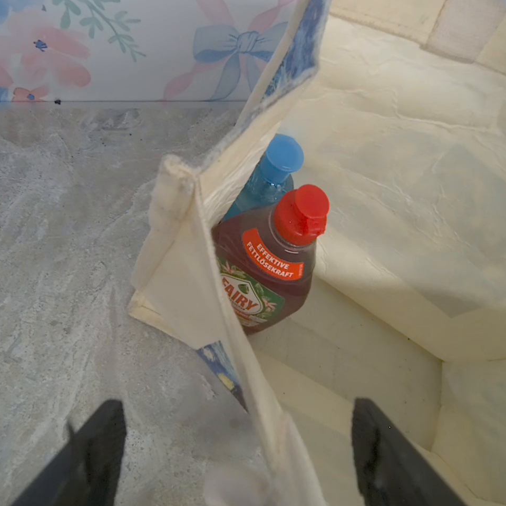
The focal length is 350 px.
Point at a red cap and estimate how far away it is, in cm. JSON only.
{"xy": [301, 209], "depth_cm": 19.8}
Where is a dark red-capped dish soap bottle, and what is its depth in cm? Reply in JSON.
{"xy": [266, 242], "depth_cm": 22.3}
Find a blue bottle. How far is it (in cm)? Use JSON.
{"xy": [270, 183], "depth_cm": 27.2}
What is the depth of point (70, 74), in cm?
42.2
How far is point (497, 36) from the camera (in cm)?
20.9
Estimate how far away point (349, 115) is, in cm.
25.2
